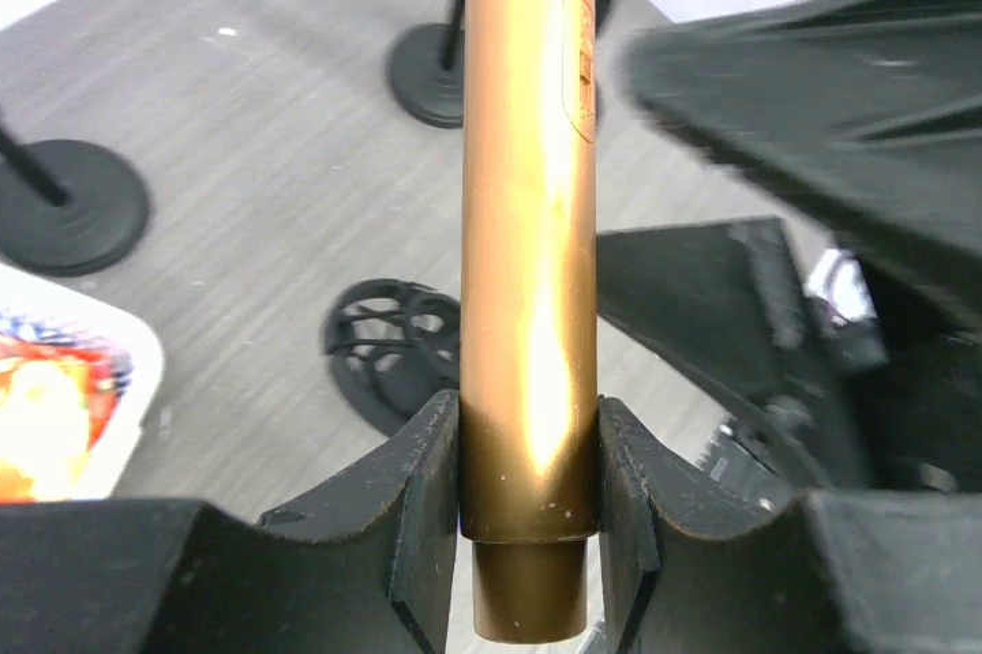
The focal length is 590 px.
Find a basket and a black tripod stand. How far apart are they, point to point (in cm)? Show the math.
Basket: pixel (15, 305), depth ≈ 36.5 cm
Black tripod stand: pixel (64, 200), depth ≈ 44.1 cm
Gap in the image plane ≈ 8.8 cm
Depth gap = 44.1 - 36.5 = 7.6 cm
Total distance = √(gap in the image plane² + depth gap²) = √(8.8² + 7.6²) = 11.6 cm
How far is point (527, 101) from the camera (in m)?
0.13
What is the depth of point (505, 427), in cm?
12.4
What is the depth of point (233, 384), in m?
0.47
